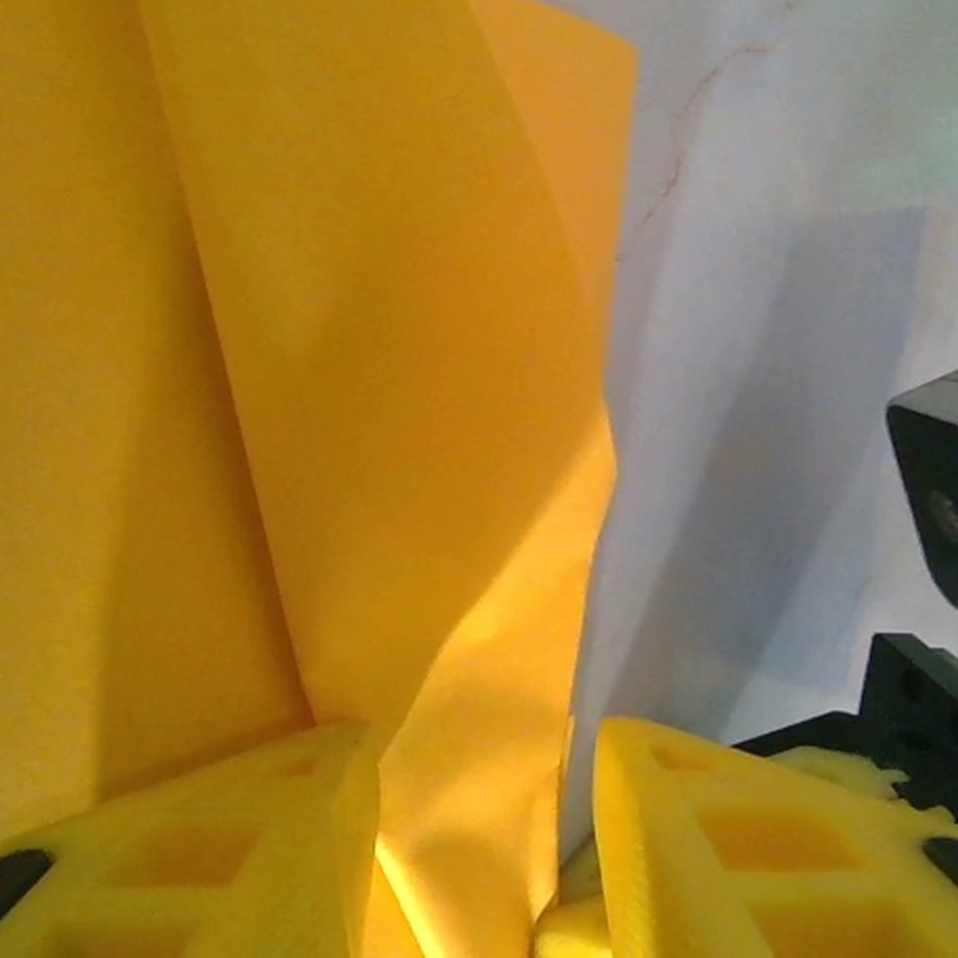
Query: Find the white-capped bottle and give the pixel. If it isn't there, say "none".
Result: none
